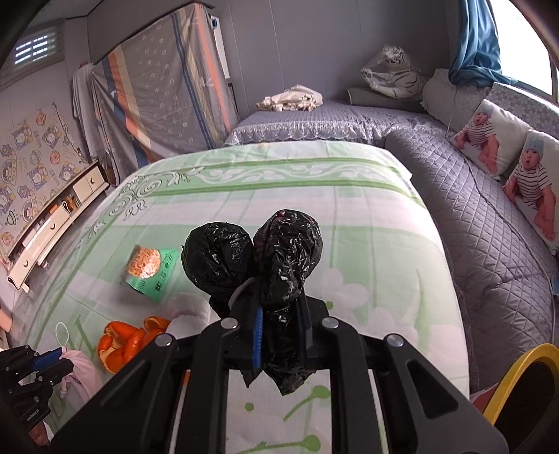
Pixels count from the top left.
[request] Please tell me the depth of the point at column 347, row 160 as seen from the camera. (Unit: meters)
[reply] 0.376
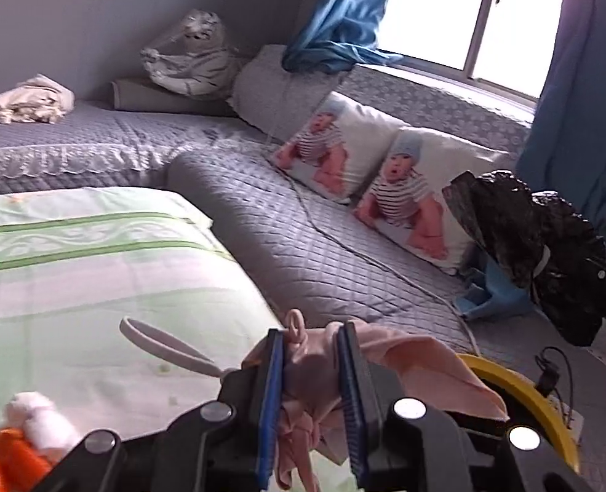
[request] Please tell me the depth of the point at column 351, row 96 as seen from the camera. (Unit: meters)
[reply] 1.502
